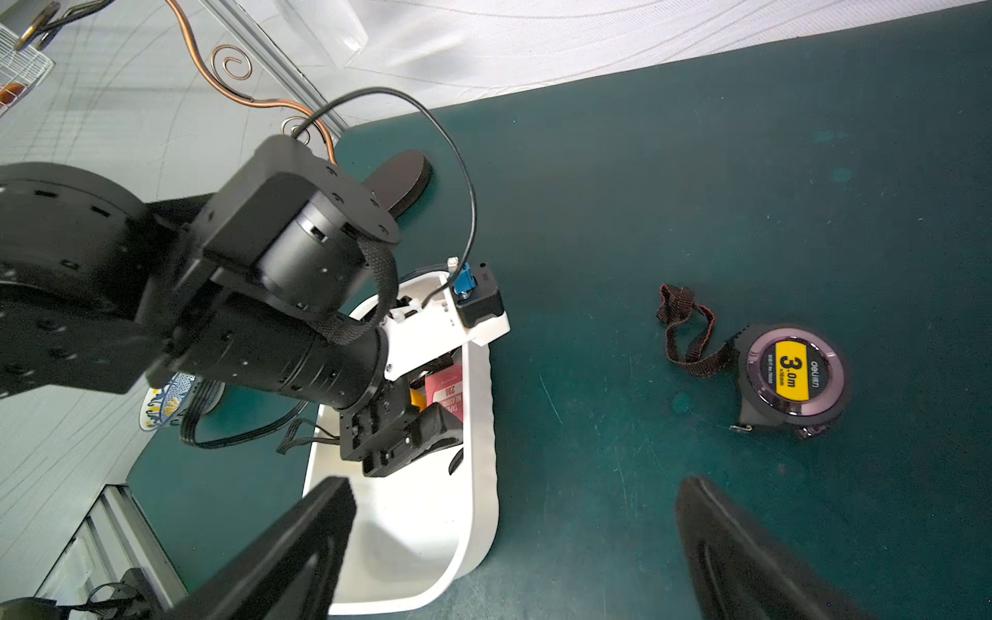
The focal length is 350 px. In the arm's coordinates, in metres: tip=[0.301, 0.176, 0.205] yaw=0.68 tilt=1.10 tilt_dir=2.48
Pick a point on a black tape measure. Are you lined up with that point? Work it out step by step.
Black tape measure: at (790, 367)
Where the gripper would land, going straight down: (620, 533)
Gap right in the image ≈ 0.124 m
Gap up in the image ≈ 0.080 m
Image right, in the arm's axes = (cos(yaw), sin(yaw)) = (cos(0.68), sin(0.68)) = (0.778, 0.629)
Image up, in the arm's axes = (-sin(yaw), cos(yaw)) = (-0.629, 0.778)
Move = gap right * image right + gap up * image up = 0.124 * (0.778, 0.629) + 0.080 * (-0.629, 0.778) = (0.046, 0.140) m
Target = tip + move = (0.301, 0.176) + (0.046, 0.140) = (0.347, 0.316) m
Distance to move = sqrt(0.046^2 + 0.140^2) = 0.147 m
Lined up (within 0.02 m)? 0.147 >= 0.02, so no
